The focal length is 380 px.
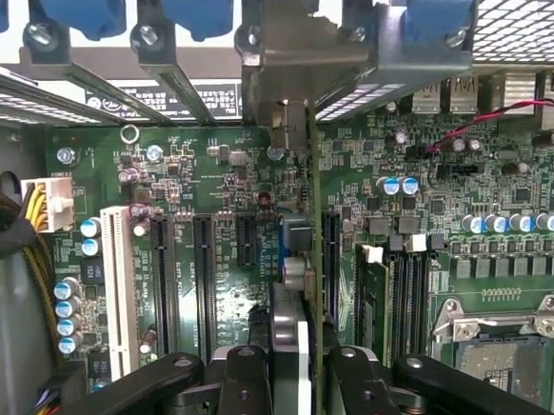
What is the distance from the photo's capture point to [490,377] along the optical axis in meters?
0.205

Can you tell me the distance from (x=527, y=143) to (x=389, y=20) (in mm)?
161

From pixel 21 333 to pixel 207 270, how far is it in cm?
8.7

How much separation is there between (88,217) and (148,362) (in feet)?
0.258

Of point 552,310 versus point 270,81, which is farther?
point 552,310

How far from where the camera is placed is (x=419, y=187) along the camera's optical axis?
0.629ft

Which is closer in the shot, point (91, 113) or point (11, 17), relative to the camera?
point (11, 17)

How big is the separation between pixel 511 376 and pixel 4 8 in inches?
10.25

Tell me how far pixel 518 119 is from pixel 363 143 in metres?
0.069

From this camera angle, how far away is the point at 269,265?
18.9 cm

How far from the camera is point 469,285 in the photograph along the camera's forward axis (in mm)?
200

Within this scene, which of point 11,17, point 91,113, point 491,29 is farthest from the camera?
point 91,113

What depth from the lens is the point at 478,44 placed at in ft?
0.420

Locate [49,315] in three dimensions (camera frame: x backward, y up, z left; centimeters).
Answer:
(-18.0, -5.3, 11.1)

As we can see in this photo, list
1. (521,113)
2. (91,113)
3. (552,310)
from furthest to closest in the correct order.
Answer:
(552,310) → (521,113) → (91,113)

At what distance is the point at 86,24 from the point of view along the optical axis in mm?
63

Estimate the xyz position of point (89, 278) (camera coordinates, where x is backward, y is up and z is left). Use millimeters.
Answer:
(-178, -34, 91)

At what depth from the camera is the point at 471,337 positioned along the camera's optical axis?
0.652 feet

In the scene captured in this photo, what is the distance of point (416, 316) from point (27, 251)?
7.54 inches

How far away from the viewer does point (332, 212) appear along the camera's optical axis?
0.184m

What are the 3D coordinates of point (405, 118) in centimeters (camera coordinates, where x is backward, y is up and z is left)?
(-18.6, 4.4, -6.4)

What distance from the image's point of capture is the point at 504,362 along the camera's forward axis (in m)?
0.205
